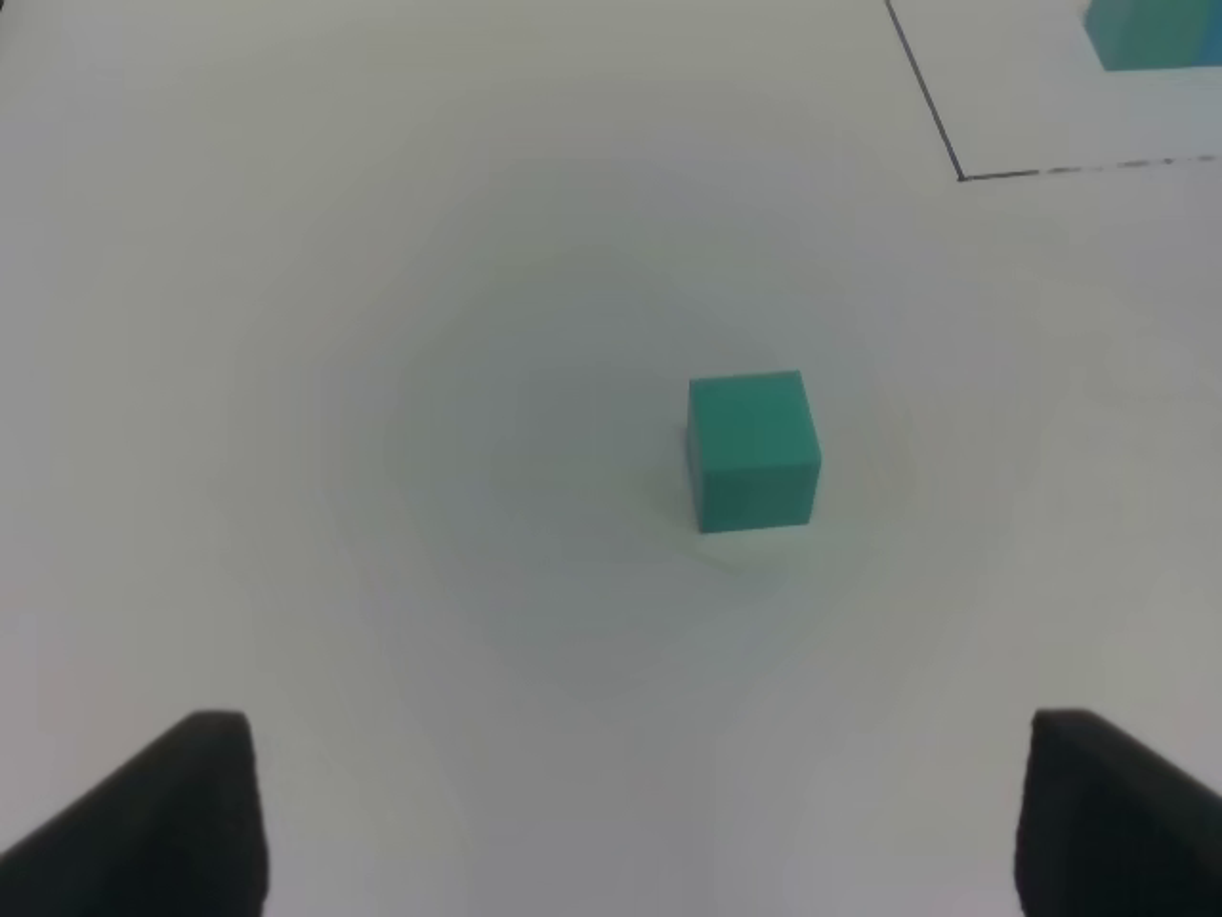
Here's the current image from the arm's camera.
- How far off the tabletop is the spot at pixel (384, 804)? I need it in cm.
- ~0.0 centimeters
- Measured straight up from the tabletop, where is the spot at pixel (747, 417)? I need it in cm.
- ~4.2 centimeters
